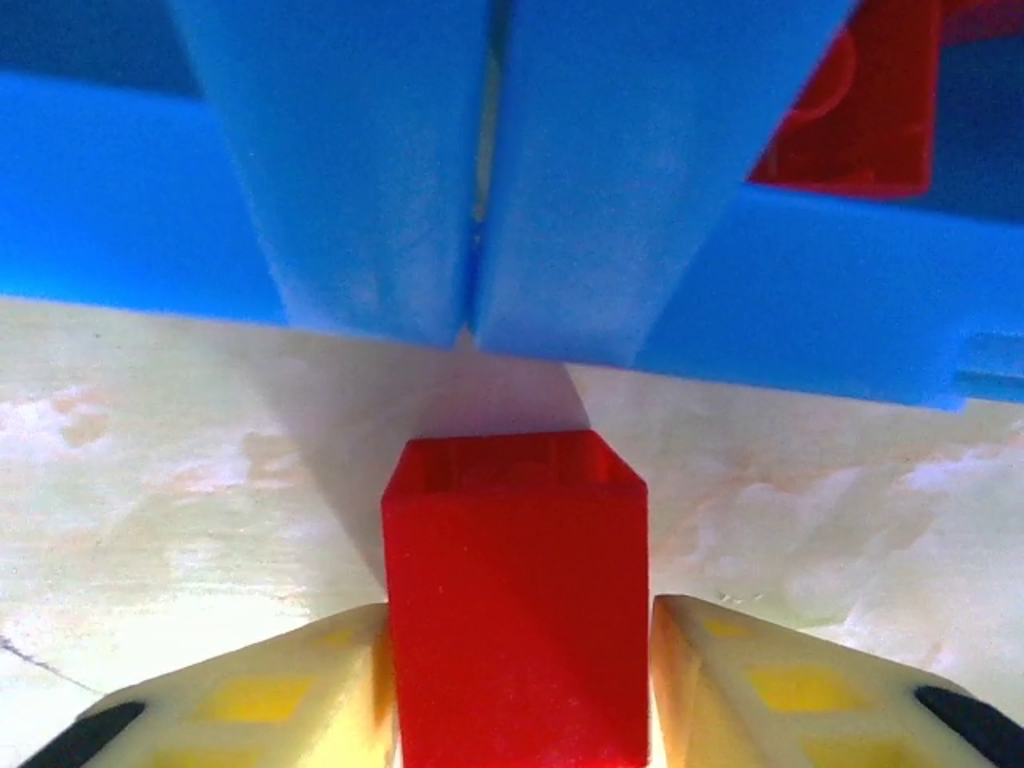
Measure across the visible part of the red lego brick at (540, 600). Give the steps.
Real span: about 3.0 cm
Edges: (389, 600), (647, 600)
Span in the image = 647 - 389 = 258 px
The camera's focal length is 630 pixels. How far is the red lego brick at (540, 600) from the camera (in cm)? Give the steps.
Distance from the camera = focal length * real span / span in the image = 630 * 3.0 / 258 = 7.3 cm
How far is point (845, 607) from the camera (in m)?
0.113
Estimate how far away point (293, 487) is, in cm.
10.3
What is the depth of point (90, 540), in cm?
10.1
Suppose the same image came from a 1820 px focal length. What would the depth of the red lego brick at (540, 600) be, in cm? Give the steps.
Distance from the camera = focal length * real span / span in the image = 1820 * 3.0 / 258 = 21.2 cm
